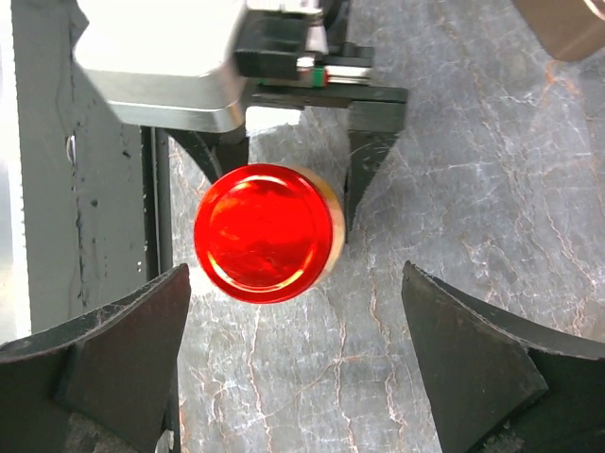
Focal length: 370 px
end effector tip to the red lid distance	28 mm.
